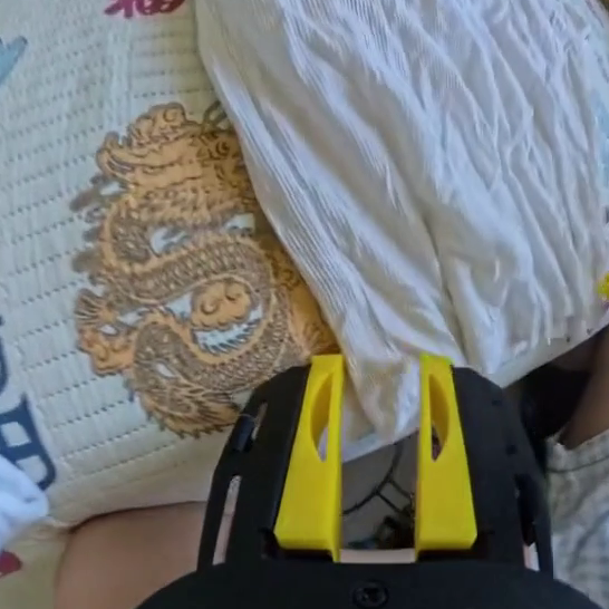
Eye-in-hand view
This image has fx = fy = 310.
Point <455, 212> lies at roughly 21.1 cm from the camera.
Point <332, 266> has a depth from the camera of 18.6 cm.
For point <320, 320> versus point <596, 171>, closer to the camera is point <320, 320>.
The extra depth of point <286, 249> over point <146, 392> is 2.5 cm.
